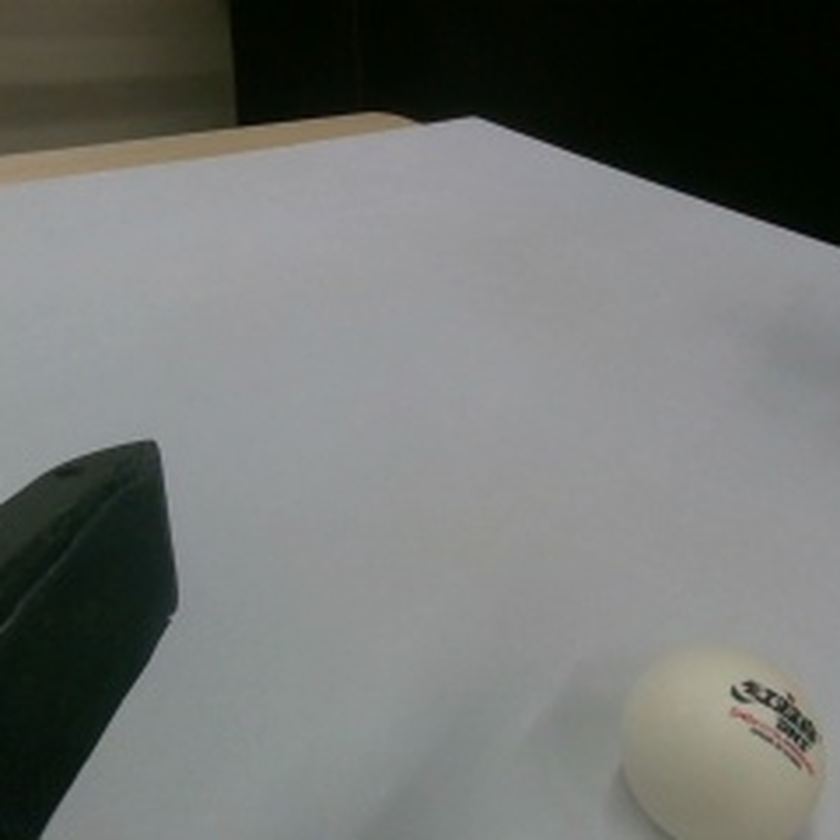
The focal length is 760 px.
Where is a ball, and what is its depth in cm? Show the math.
Position in the image: (726, 750)
Endpoints: (624, 743), (820, 743)
Span in the image = 820 - 624 = 196 px
Physical span: about 3.8 cm
Distance from the camera = focal length * physical span / span in the image = 760 * 3.8 / 196 = 14.7 cm
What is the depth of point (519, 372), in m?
0.31
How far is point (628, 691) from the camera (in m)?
0.19
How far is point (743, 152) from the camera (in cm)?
88.2
